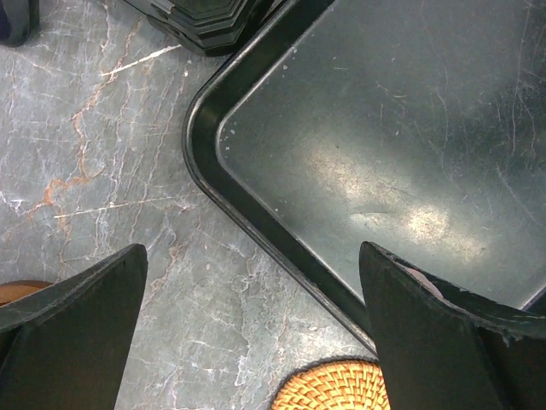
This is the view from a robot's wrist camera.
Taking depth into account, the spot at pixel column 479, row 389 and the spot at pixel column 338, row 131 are 16.7 centimetres apart.
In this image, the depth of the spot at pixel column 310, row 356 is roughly 22.9 centimetres.
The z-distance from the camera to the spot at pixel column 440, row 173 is 22.2 centimetres.
